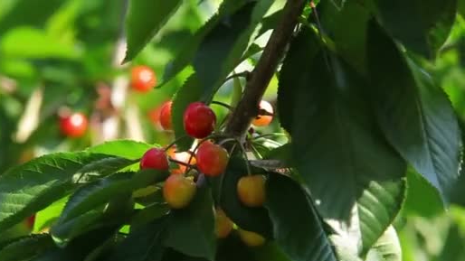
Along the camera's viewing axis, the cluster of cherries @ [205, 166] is 91.4 cm out.
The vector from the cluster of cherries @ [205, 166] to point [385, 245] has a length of 11.9 cm.
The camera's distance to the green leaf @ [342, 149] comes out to 85.8 cm.
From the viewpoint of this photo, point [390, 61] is 86.5 cm away.
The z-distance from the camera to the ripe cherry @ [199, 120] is 95.3 cm.
